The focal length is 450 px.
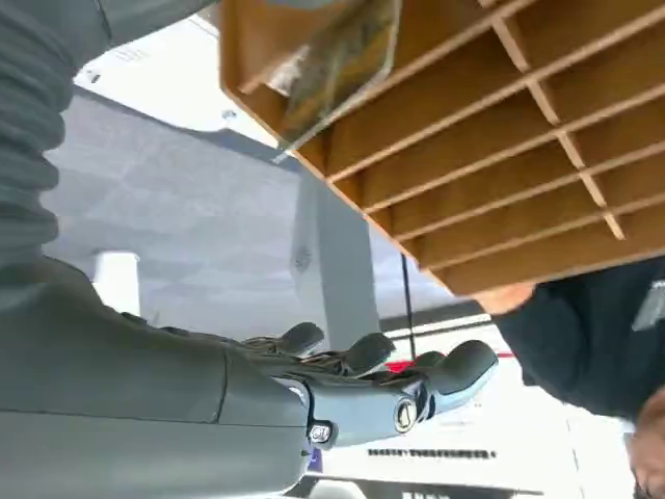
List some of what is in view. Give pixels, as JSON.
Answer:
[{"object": "card", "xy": [338, 57]}]

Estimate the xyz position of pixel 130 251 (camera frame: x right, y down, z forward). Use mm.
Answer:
(-1263, 10, 2892)

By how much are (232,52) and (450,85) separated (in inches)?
3.53

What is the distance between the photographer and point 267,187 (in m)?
2.221

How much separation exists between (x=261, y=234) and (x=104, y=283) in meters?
1.032

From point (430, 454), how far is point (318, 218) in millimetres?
4577

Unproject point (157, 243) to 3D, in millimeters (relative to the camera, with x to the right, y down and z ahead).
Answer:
(-1067, -35, 2818)

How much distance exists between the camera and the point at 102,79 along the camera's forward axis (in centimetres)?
22.4

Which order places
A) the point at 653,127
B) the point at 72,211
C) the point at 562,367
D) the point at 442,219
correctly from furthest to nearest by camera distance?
the point at 72,211 → the point at 562,367 → the point at 442,219 → the point at 653,127

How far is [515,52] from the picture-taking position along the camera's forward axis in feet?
0.468

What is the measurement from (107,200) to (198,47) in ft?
7.317

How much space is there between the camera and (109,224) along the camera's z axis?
247.0 centimetres

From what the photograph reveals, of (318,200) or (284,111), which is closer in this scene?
(284,111)

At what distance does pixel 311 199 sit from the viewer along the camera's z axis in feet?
4.923

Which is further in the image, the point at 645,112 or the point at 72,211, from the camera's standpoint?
the point at 72,211

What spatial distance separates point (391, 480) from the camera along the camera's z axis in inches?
207.45

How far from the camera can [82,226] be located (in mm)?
2481

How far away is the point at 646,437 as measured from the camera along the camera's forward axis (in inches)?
25.00
